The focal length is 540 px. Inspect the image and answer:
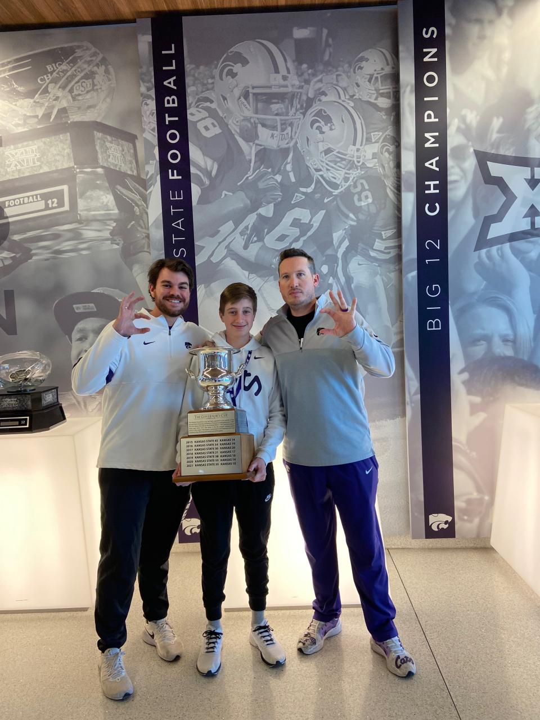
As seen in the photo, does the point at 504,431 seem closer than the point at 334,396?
No

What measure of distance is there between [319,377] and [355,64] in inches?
83.5

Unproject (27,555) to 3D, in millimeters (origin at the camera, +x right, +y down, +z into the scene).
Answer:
(-1250, 1009, 2775)

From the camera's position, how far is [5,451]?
275cm

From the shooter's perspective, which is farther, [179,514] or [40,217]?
[40,217]

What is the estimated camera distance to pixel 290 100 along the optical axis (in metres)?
3.29

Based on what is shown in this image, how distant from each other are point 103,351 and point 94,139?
6.20 ft

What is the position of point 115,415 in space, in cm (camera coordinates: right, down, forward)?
(-65, 23, 225)

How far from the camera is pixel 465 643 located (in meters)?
2.41

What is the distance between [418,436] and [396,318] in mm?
754

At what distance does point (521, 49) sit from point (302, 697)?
11.8ft

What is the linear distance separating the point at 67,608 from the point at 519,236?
3334mm

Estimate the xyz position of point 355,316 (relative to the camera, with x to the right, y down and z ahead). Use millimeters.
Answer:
(360, -184, 2270)

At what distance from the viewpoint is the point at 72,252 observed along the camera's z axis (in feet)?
11.3

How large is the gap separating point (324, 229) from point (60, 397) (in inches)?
79.3

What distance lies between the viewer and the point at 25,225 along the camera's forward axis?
11.3ft

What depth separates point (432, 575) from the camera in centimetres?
308

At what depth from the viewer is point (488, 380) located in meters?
3.34

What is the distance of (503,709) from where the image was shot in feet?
6.49

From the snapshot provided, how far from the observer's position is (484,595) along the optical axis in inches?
111
